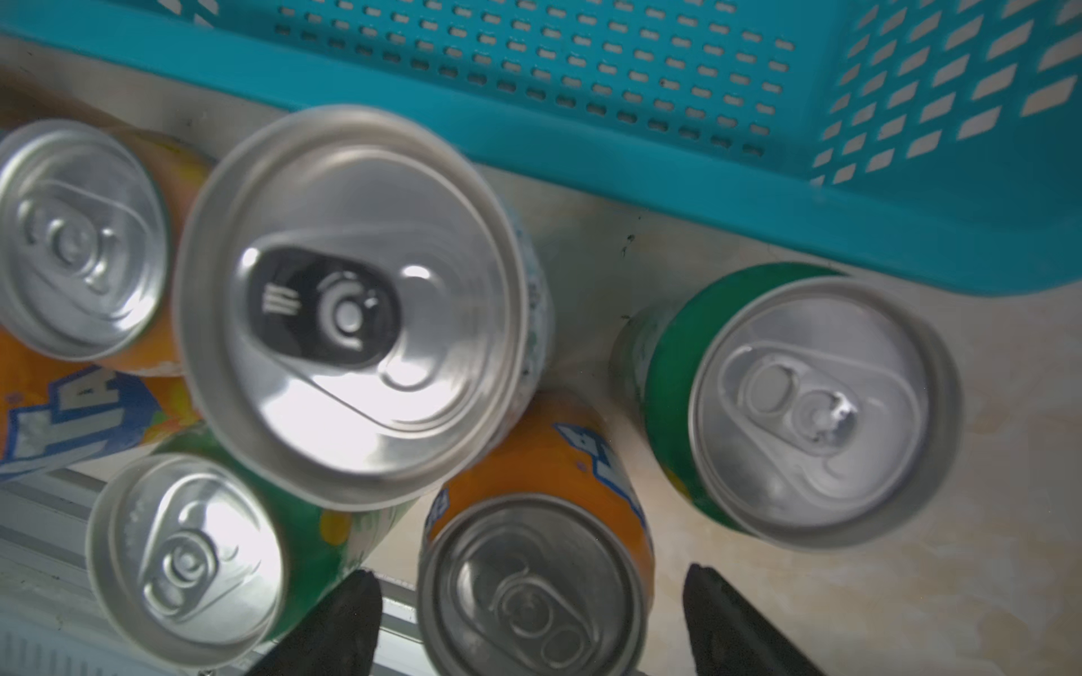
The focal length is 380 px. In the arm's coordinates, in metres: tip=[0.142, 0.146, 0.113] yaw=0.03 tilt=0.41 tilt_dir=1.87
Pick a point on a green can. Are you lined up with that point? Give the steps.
Green can: pixel (821, 404)
Going straight down, the gripper lands at: (535, 573)
Error right in the image: about 0.060 m
Error up in the image: about 0.043 m
Image right, in the arm's axes = (cos(yaw), sin(yaw)) = (cos(0.03), sin(0.03)) = (1.000, 0.030)
Image up, in the arm's axes = (-sin(yaw), cos(yaw)) = (-0.030, 1.000)
Move = error right * image right + error up * image up = 0.060 * (1.000, 0.030) + 0.043 * (-0.030, 1.000) = (0.059, 0.045) m
Target = tip + move = (0.142, 0.146) + (0.059, 0.045) = (0.201, 0.191) m
Distance to move = sqrt(0.059^2 + 0.045^2) = 0.074 m
Lined up (within 0.02 m)? 0.074 >= 0.02, so no
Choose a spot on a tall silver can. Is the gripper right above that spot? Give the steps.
Tall silver can: pixel (350, 305)
Going straight down, the gripper lands at: (535, 573)
Error right in the image: about -0.024 m
Error up in the image: about 0.060 m
Image right, in the arm's axes = (cos(yaw), sin(yaw)) = (cos(0.03), sin(0.03)) = (1.000, 0.030)
Image up, in the arm's axes = (-sin(yaw), cos(yaw)) = (-0.030, 1.000)
Move = error right * image right + error up * image up = -0.024 * (1.000, 0.030) + 0.060 * (-0.030, 1.000) = (-0.026, 0.059) m
Target = tip + move = (0.142, 0.146) + (-0.026, 0.059) = (0.116, 0.205) m
Distance to move = sqrt((-0.026)^2 + 0.059^2) = 0.064 m
Lined up (within 0.02 m)? 0.064 >= 0.02, so no
